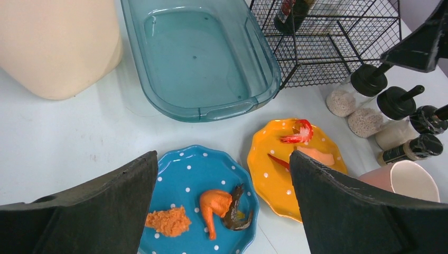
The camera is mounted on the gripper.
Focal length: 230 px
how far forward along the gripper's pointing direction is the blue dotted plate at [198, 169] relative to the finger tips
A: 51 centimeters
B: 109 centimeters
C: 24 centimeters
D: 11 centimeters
D
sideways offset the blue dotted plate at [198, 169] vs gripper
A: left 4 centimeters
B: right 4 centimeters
A
